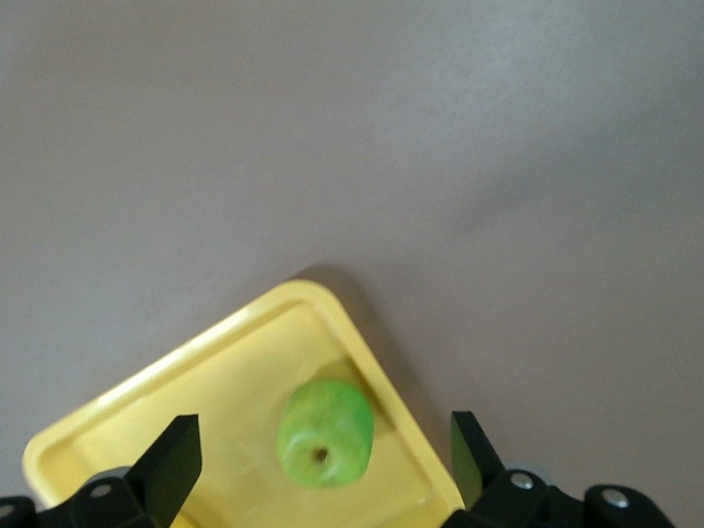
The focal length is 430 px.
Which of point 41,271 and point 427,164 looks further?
point 41,271

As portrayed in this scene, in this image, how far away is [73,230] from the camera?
0.367 m

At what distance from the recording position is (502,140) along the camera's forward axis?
0.327 m

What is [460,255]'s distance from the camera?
1.136ft

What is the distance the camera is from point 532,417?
36.8 centimetres

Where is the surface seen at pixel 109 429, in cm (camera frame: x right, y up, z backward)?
(-22.7, -15.2, -39.0)

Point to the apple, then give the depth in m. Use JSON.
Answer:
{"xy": [323, 433], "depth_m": 0.312}

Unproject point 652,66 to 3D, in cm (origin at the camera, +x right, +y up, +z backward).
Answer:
(21.9, 14.6, -30.9)

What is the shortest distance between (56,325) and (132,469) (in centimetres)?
34.2

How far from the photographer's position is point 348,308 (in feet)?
1.186

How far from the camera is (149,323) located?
37.8cm

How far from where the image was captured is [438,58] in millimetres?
319

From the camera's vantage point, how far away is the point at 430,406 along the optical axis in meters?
0.372

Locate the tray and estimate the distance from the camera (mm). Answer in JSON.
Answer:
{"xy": [209, 408], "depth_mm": 379}

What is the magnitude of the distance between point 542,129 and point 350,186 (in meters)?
0.154

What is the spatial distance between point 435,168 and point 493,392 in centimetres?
19.6

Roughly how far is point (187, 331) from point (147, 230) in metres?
0.094

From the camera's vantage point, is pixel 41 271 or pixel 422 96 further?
pixel 41 271

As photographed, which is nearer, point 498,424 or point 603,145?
point 603,145
